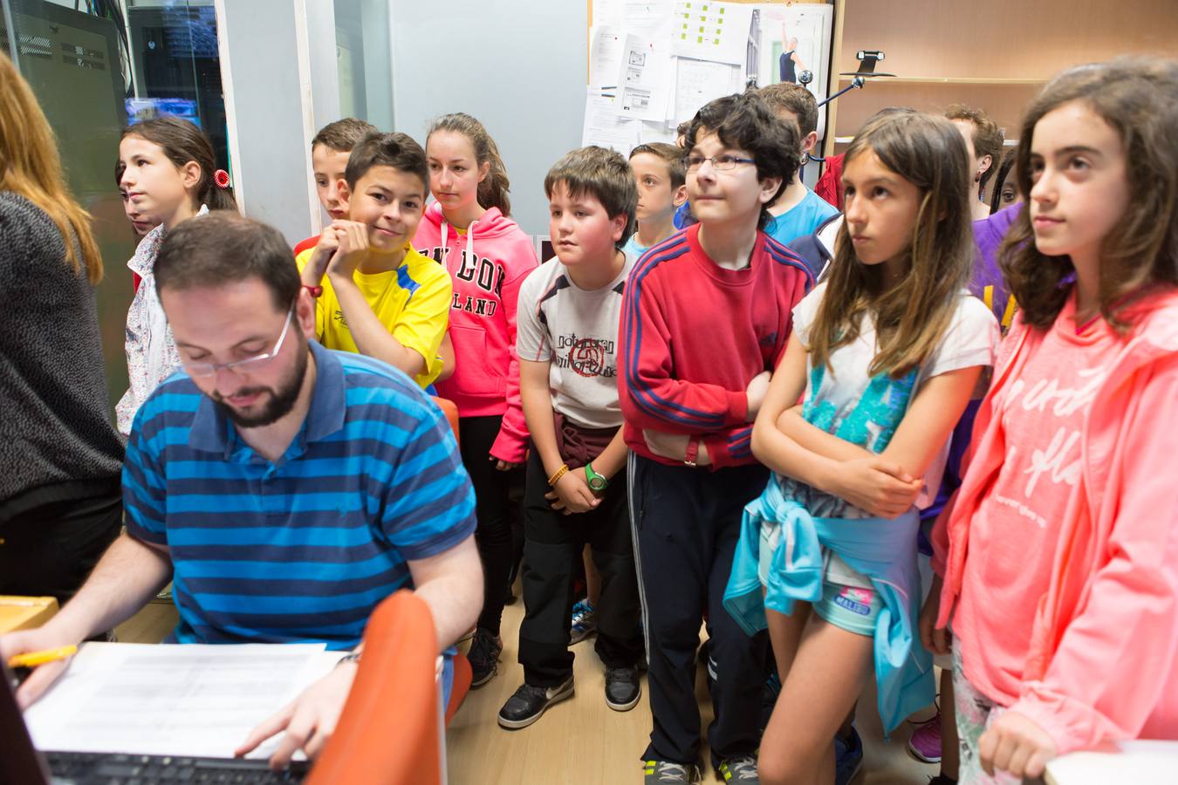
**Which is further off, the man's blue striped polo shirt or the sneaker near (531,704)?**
the sneaker

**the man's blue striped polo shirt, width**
1.5 feet

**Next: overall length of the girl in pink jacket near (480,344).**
4.5 feet

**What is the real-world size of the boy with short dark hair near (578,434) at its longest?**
3.9 feet

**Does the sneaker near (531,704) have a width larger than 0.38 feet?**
no

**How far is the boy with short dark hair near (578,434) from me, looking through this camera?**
6.8 feet

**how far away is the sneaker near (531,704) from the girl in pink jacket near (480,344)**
2.8 feet

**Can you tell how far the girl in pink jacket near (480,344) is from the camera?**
7.5 feet

